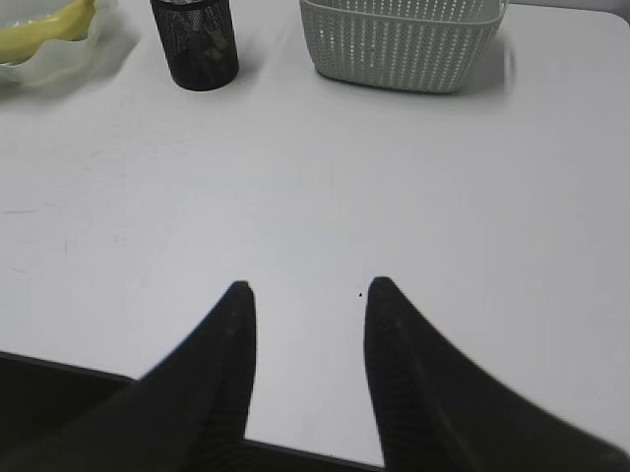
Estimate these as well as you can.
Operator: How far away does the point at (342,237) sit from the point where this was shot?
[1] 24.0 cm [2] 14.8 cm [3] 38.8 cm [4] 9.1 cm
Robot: 3
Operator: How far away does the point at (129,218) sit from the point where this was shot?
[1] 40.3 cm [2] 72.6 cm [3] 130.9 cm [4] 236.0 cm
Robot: 1
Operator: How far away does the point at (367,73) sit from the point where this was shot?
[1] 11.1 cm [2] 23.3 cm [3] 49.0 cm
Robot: 3
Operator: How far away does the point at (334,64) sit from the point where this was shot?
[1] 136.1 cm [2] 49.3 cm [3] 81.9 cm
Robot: 2
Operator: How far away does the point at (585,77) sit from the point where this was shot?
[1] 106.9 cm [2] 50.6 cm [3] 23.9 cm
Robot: 2
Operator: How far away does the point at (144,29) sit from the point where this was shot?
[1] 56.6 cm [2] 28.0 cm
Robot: 1
